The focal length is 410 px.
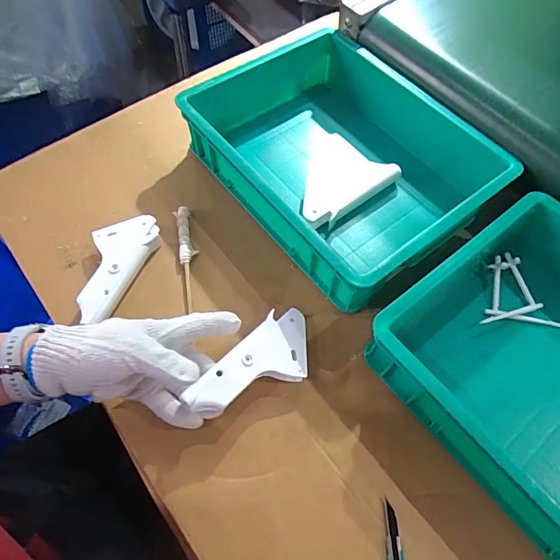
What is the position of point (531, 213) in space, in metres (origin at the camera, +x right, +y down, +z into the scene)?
(0.281, -0.074, 0.461)

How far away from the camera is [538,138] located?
1.482ft

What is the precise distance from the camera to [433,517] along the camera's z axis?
0.368 meters

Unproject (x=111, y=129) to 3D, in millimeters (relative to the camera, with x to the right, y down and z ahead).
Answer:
(-225, -200, 548)

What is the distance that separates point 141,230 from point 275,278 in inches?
6.65

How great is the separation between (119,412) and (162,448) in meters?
0.057

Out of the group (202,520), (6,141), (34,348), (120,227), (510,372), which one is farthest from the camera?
(6,141)

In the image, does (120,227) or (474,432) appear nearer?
(474,432)

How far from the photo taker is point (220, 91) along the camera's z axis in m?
0.533

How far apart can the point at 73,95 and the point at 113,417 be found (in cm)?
119.3

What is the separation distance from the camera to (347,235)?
0.507m

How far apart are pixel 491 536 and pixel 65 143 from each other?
0.641 metres

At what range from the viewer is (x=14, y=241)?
0.490 metres

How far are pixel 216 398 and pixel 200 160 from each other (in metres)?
0.324

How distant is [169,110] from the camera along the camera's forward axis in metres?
0.569

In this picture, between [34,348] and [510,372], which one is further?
[510,372]

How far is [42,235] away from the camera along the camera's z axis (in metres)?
0.493

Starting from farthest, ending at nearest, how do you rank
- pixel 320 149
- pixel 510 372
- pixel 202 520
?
pixel 320 149 > pixel 510 372 > pixel 202 520

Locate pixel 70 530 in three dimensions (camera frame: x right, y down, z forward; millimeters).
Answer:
(-190, 226, 373)

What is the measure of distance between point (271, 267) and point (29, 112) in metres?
1.146

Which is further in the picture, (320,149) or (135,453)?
(320,149)

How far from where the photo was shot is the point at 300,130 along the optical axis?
591mm

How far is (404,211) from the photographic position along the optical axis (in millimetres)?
529
